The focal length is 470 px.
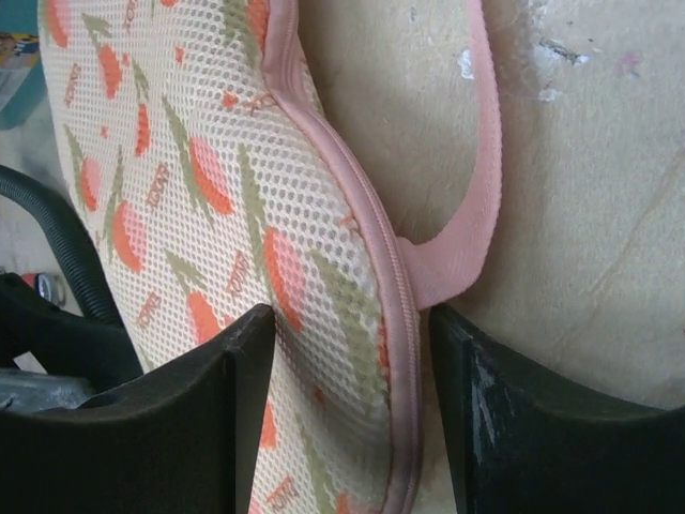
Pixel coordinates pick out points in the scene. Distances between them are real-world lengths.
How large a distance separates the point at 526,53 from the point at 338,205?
69mm

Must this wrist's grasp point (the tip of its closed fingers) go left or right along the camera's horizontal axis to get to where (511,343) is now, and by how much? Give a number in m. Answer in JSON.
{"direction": "right", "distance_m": 0.050}

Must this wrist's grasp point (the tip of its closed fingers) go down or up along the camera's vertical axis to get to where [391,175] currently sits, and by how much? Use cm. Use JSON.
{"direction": "up", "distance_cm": 4.7}

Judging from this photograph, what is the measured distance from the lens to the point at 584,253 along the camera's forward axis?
126 mm

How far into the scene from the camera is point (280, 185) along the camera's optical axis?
0.436ft

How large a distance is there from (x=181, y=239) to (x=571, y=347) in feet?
0.451

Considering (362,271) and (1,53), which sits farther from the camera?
(1,53)

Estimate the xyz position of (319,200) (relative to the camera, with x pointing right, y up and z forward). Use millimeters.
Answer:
(-6, 15, 126)

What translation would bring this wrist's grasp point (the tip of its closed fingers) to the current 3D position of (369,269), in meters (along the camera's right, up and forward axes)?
(0.004, 0.015, -0.031)

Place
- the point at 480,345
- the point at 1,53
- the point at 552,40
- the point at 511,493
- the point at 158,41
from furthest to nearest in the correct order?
the point at 1,53 → the point at 158,41 → the point at 552,40 → the point at 480,345 → the point at 511,493

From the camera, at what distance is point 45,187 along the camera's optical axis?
1.306 ft

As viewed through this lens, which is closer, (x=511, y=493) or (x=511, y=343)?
(x=511, y=493)

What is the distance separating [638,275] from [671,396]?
0.032m

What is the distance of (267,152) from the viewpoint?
136 millimetres

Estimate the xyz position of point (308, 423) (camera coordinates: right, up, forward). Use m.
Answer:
(-0.010, -0.050, 0.140)

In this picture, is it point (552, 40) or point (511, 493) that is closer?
point (511, 493)

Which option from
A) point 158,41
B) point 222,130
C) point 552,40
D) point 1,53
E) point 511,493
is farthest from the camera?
point 1,53

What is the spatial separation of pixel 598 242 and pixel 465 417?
6.2 centimetres

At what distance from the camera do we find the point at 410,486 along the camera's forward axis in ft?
0.410

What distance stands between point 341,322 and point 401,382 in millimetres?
22

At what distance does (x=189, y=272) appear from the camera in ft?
0.575

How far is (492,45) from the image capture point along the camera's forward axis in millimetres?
136

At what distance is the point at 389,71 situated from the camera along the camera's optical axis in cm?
16.2

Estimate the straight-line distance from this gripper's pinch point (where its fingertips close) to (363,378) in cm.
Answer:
3.1

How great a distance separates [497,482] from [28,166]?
505mm

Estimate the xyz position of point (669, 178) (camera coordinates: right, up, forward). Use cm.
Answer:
(8.0, 1.9, 11.1)

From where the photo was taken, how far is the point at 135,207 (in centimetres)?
19.2
